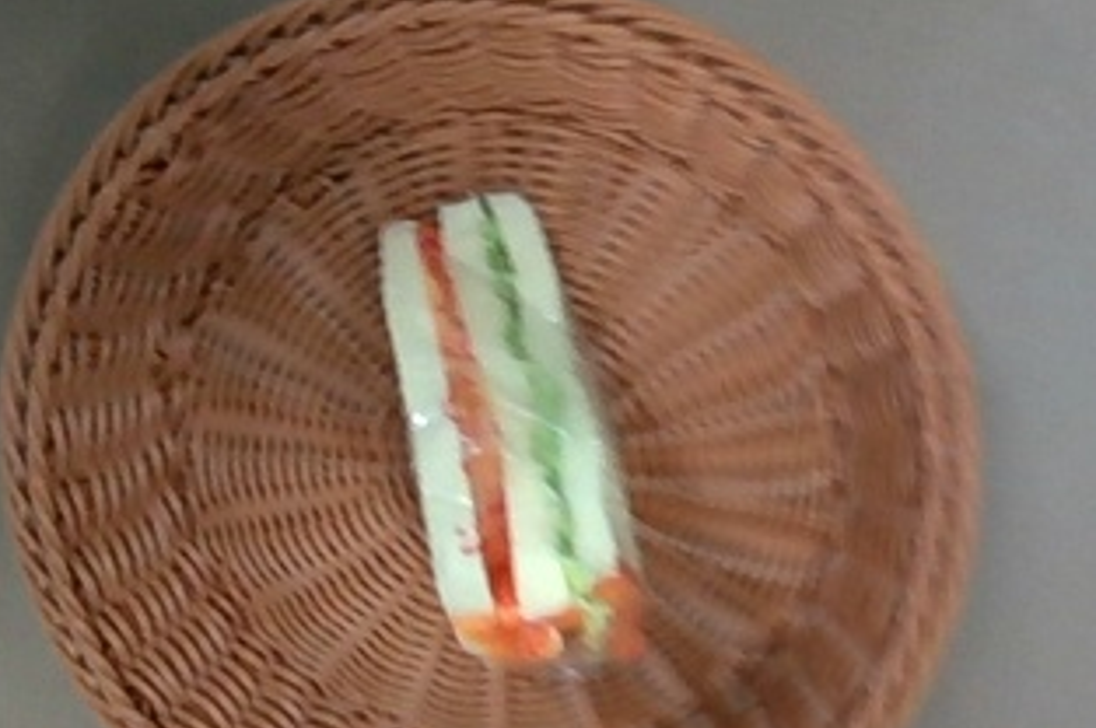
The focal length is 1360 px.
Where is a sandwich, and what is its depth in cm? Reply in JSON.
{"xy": [509, 432], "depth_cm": 35.1}
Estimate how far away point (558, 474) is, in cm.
34.3
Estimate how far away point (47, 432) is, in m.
0.411
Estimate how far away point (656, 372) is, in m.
0.429
